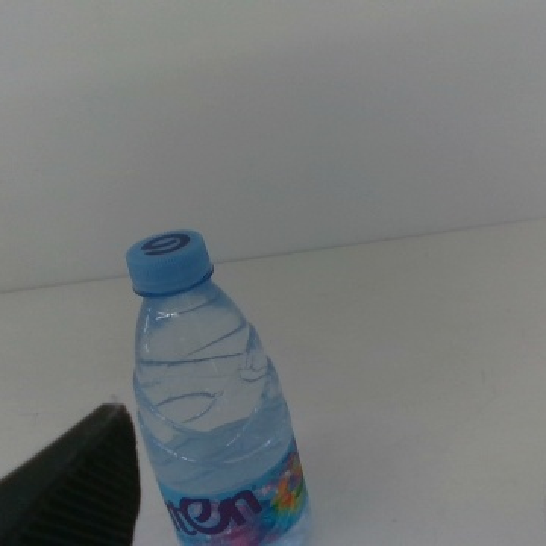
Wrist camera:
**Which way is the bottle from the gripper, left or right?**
Left.

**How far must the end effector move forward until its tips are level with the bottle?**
14.2 cm.

